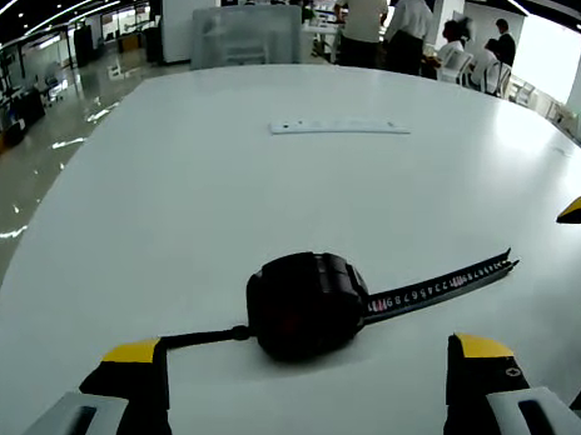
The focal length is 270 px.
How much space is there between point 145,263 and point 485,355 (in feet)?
0.970

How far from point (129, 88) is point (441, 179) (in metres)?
4.251

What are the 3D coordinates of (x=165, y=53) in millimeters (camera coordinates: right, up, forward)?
(-2323, 2895, 3741)

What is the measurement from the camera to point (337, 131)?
47.8 cm

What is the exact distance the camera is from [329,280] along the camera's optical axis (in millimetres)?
163

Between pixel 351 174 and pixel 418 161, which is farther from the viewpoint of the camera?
pixel 418 161

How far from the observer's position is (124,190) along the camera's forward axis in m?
0.340

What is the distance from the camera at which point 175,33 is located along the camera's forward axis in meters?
3.571

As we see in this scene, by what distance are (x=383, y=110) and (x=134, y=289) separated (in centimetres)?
62.4

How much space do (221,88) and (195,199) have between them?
0.470 m

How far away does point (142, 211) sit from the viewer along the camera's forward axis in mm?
310

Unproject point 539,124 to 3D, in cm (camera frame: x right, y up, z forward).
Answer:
(125.1, 47.6, 84.5)

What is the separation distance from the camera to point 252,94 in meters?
0.614

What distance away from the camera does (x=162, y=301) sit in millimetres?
227

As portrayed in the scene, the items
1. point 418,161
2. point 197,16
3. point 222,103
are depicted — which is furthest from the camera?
point 197,16

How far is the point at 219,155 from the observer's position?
0.404 meters

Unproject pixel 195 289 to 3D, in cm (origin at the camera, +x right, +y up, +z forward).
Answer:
(-9.2, -6.9, 24.0)

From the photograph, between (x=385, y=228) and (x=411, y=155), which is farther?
(x=411, y=155)

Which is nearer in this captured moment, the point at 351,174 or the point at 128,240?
the point at 128,240

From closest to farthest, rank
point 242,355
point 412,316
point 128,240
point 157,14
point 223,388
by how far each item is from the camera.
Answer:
point 223,388 < point 242,355 < point 412,316 < point 128,240 < point 157,14

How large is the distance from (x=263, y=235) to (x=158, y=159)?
24.5 cm

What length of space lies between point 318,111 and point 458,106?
1.833 ft

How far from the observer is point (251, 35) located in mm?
887
